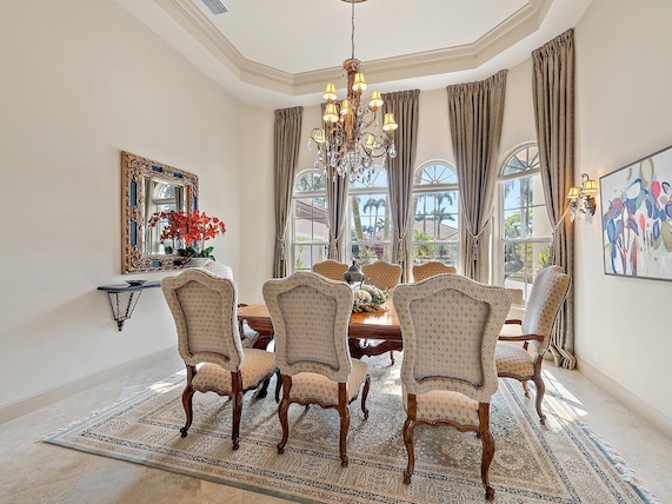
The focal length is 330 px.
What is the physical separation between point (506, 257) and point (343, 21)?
3660 millimetres

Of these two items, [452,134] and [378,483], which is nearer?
[378,483]

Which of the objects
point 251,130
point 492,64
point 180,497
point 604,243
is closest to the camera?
point 180,497

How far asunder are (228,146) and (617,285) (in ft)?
17.1

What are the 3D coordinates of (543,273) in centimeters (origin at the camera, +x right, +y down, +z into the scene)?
(168, 18, 263)

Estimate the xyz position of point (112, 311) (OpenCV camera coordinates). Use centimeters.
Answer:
(-222, 59, 340)

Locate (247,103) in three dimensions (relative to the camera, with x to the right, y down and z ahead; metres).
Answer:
(-1.45, -2.46, 5.55)

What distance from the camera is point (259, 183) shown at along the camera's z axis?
5.61 metres

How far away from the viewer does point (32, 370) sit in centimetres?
275

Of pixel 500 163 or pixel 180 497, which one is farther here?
pixel 500 163

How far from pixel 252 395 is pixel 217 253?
260 centimetres

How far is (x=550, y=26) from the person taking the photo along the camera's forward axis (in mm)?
3541

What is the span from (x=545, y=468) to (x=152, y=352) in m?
3.85

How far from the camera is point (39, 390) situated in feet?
9.17

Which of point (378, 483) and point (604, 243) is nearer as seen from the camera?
point (378, 483)

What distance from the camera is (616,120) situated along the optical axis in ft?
9.34

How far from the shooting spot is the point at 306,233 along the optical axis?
226 inches

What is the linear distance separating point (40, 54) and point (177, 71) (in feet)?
5.32

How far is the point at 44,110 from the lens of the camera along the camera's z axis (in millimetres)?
2833

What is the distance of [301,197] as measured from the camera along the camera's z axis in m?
5.75

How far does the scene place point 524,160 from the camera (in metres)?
4.35

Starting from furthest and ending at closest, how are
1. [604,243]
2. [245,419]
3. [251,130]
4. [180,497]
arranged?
[251,130] → [604,243] → [245,419] → [180,497]

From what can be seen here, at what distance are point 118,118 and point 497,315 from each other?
12.8 ft
